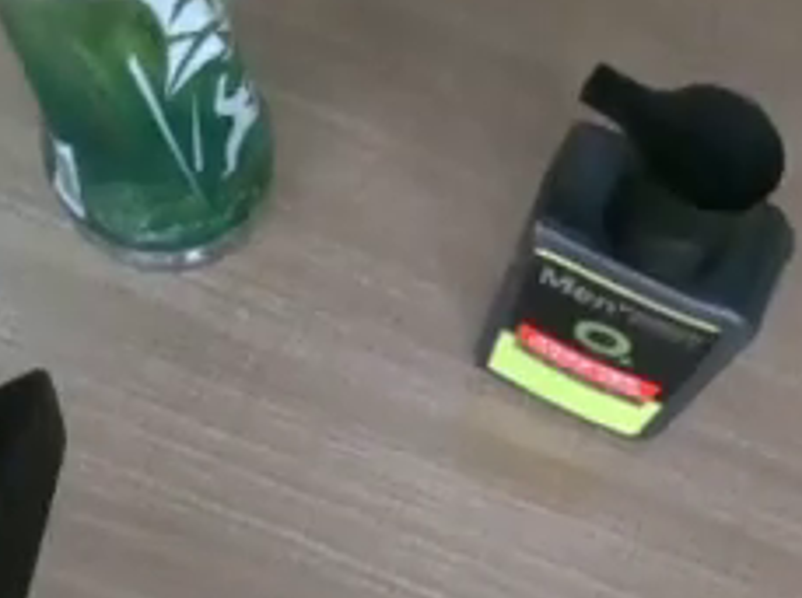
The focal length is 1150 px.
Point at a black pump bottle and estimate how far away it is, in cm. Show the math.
Position in the image: (646, 253)
Edges: (532, 203), (768, 301)
Size in pixels = √((768 − 532)² + (301 − 203)²) = 256 px
Real size ≈ 6.9 cm
Distance = focal length × real size / size in pixels = 1150 × 6.9 / 256 = 31.0 cm
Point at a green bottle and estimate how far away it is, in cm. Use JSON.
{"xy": [127, 29], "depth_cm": 26.5}
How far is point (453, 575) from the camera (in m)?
0.362
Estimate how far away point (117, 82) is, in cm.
28.4
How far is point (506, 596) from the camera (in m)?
0.363
